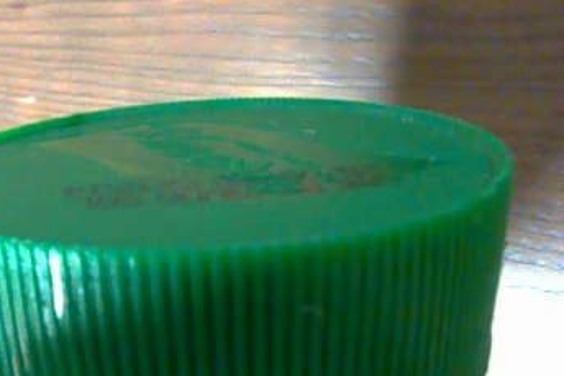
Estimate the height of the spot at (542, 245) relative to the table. Its height is 0.000m.
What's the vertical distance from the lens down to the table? The camera is at 0.142m.
